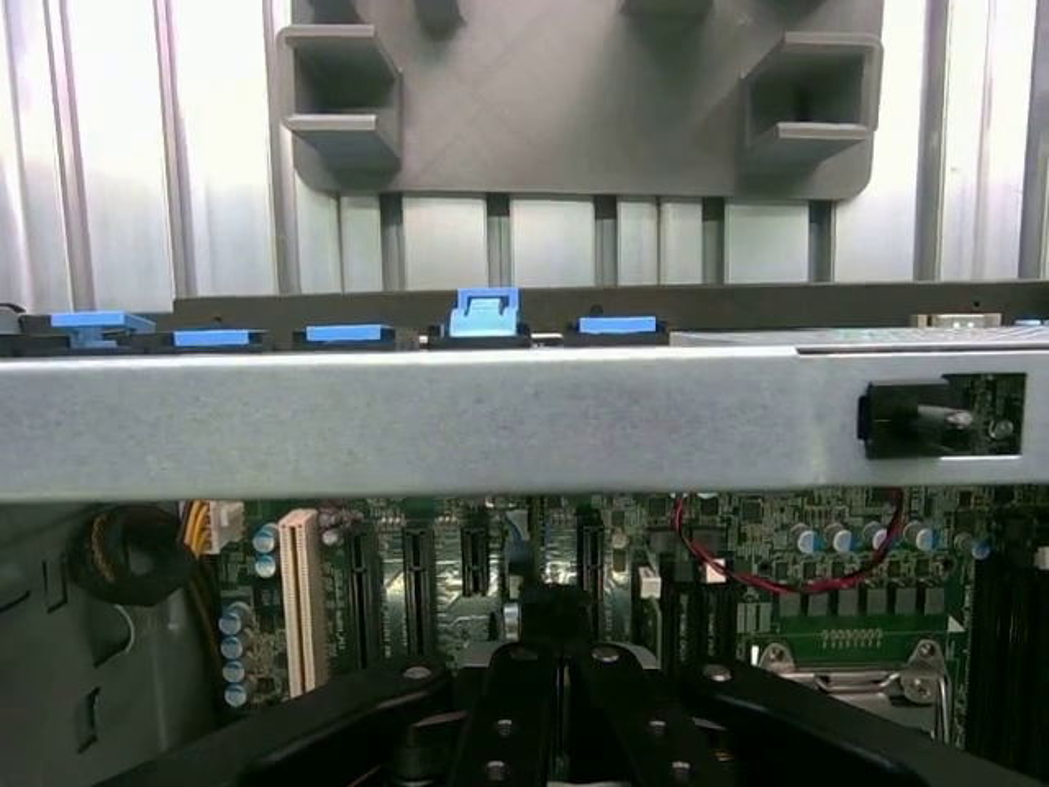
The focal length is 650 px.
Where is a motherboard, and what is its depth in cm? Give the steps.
Location: (336, 586)
Opposite edges: (222, 616), (971, 616)
Span in the image = 971 − 222 = 749 px
Real span ≈ 27.2 cm
Depth = focal length × real span / span in the image = 650 × 27.2 / 749 = 23.6 cm
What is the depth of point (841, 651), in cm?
23.4
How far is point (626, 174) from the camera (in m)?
0.235
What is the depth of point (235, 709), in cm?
23.6
